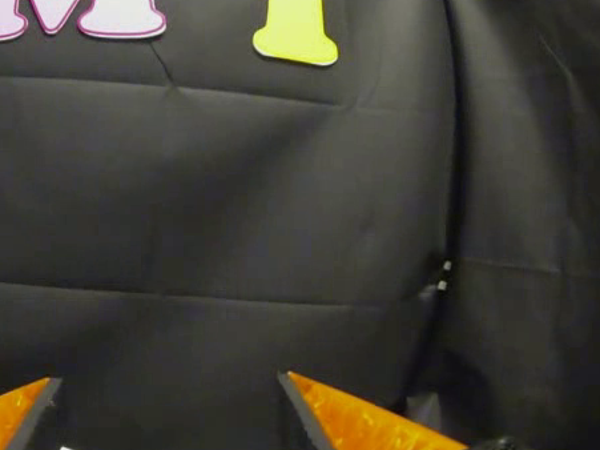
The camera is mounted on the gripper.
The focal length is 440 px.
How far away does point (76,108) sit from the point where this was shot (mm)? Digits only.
603
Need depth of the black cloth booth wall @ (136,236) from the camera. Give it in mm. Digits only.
650
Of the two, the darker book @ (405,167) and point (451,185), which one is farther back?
Can't see any darker book.
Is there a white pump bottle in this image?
No.
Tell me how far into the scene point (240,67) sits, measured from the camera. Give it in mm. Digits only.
700
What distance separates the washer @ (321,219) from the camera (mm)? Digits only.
Not visible.
